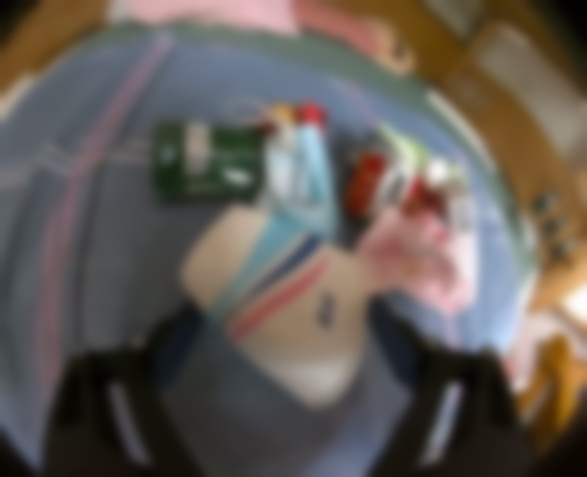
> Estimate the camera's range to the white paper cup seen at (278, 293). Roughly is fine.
In this image, the depth of the white paper cup seen at (278, 293) is roughly 9 cm.
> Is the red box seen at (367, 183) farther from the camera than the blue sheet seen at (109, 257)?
Yes.
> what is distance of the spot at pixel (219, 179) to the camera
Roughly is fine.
The spot at pixel (219, 179) lies at roughly 14 cm from the camera.
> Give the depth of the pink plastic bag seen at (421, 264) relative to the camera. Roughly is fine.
From the lens, the pink plastic bag seen at (421, 264) is about 16 cm away.
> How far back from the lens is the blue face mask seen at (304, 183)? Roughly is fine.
The blue face mask seen at (304, 183) has a depth from the camera of 14 cm.
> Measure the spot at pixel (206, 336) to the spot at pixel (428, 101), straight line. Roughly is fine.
Measured in 3D, the distance from the spot at pixel (206, 336) to the spot at pixel (428, 101) is 105 cm.
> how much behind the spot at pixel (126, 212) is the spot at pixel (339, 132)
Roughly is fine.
Relative to the camera, the spot at pixel (339, 132) is deeper than the spot at pixel (126, 212) by 13 cm.
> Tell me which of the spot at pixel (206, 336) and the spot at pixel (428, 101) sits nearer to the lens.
When the spot at pixel (206, 336) and the spot at pixel (428, 101) are compared by distance to the camera, the closer is the spot at pixel (206, 336).
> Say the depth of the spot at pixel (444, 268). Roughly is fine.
The spot at pixel (444, 268) has a depth from the camera of 16 cm.
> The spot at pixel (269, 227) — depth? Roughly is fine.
The spot at pixel (269, 227) lies at roughly 11 cm from the camera.
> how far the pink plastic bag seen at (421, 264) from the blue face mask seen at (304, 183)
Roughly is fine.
Between the pink plastic bag seen at (421, 264) and the blue face mask seen at (304, 183), the distance is 12 cm.
